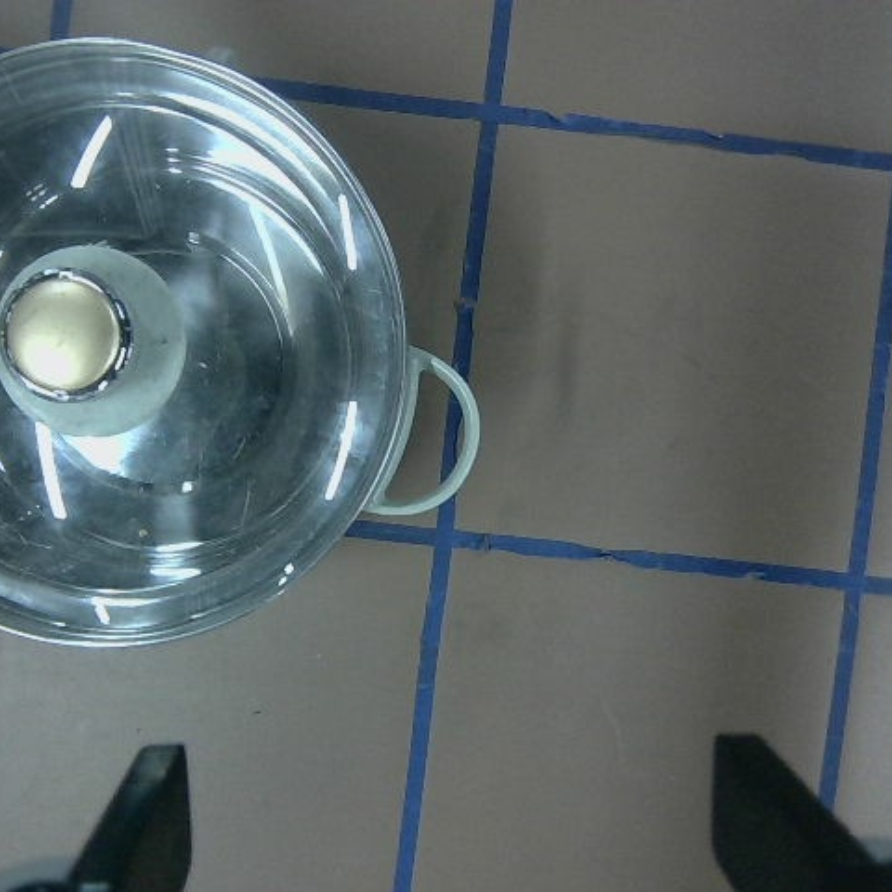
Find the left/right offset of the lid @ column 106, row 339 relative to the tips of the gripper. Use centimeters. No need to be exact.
left: 10 centimeters
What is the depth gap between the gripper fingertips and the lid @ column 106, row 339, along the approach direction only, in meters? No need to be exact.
0.14 meters
